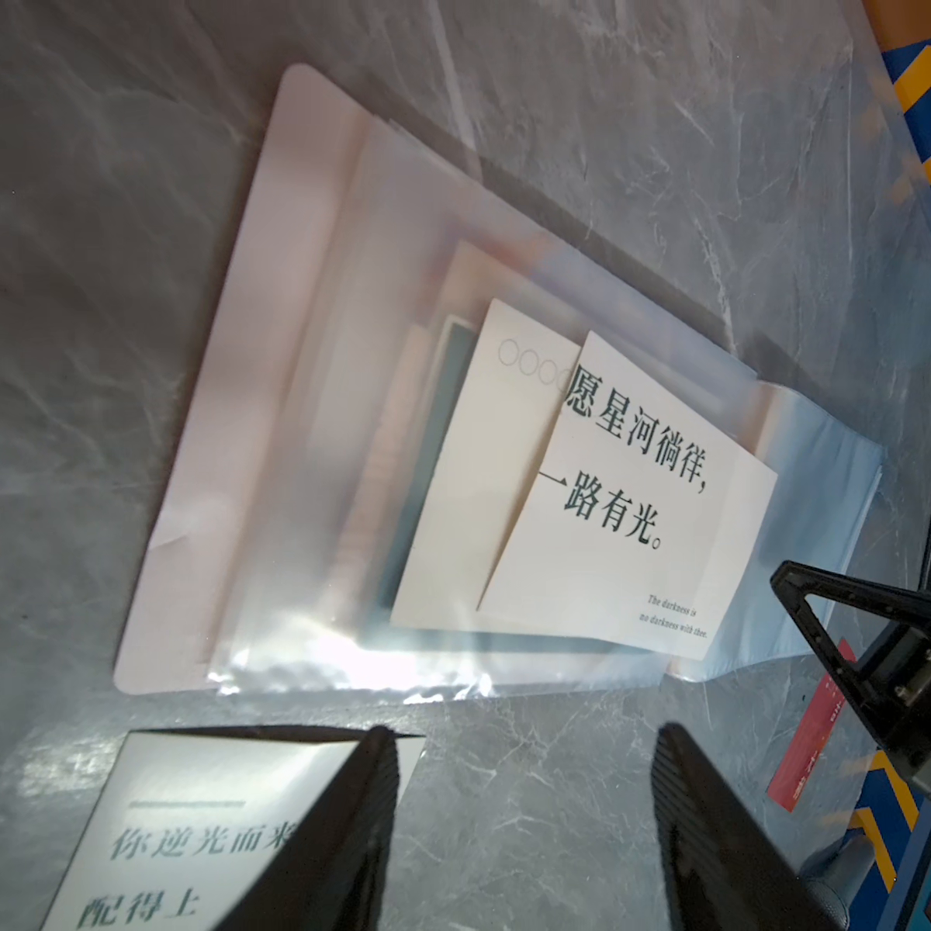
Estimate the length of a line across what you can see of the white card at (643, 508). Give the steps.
True size ≈ 9.5 cm
Edges: (592, 637), (685, 404)
Apparent size = √((685 − 592)² + (637 − 404)²) = 251 px
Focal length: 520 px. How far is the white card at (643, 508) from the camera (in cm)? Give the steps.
Distance from the camera = focal length × true size / apparent size = 520 × 9.5 / 251 = 19.7 cm
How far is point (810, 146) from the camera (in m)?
0.255
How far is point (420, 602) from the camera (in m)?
0.159
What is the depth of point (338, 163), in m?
0.128
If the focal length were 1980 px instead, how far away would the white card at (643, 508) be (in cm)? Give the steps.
Distance from the camera = focal length × true size / apparent size = 1980 × 9.5 / 251 = 74.9 cm
